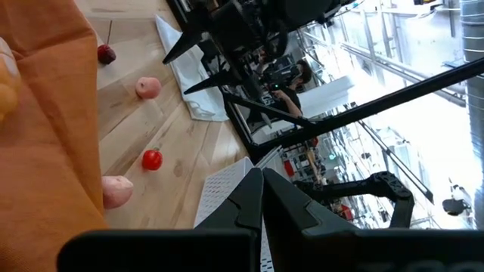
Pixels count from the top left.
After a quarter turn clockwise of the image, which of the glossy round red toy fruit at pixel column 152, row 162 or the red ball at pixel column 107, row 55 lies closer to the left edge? the glossy round red toy fruit
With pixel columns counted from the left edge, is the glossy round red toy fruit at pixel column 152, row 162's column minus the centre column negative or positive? negative
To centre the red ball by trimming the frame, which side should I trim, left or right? right
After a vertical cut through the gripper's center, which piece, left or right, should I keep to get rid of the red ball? right
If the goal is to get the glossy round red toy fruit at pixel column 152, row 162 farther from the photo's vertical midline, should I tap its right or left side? right
